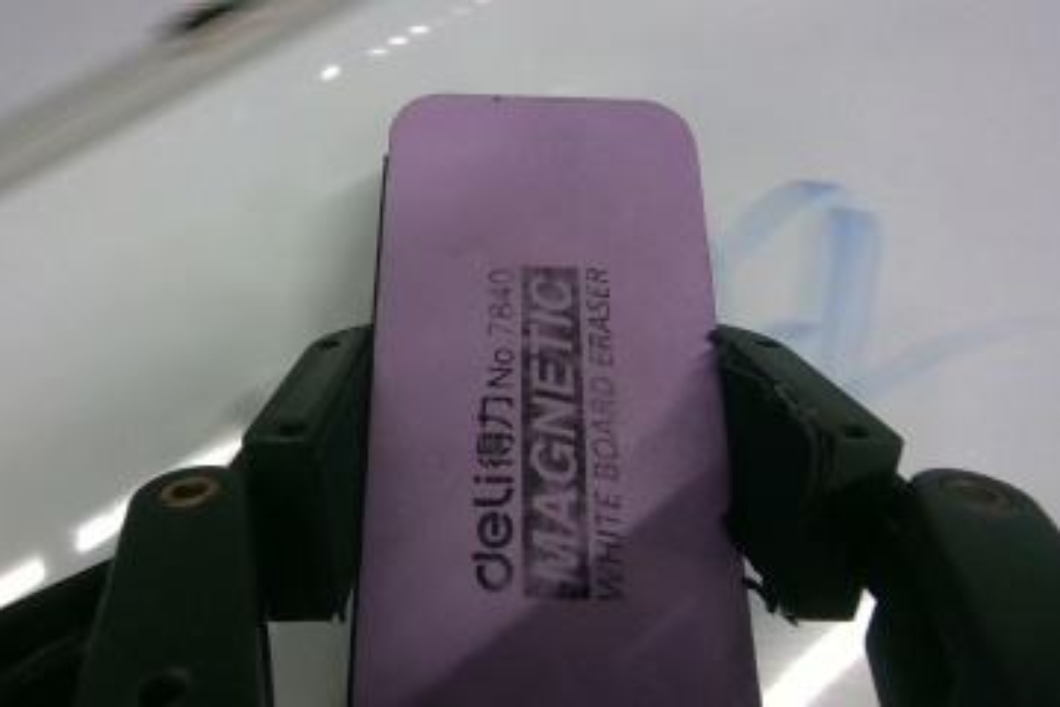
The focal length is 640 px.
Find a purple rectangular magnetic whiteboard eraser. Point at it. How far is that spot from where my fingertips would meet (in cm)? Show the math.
Where the fingertips would meet: at (534, 396), depth: about 11.4 cm
Purple rectangular magnetic whiteboard eraser: at (552, 593), depth: about 7.5 cm
Ahead = object depth - fingertip depth = 7.5 - 11.4 = -3.9 cm
Right of the fingertips: about -0.1 cm
Down from the fingertips: about 2.1 cm
Total distance = sqrt(ahead^2 + right^2 + down^2) = sqrt((-3.9)^2 + (-0.1)^2 + 2.1^2) = 4.4 cm
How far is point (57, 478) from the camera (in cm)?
11.4
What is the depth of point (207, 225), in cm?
13.1
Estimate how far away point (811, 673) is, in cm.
10.3
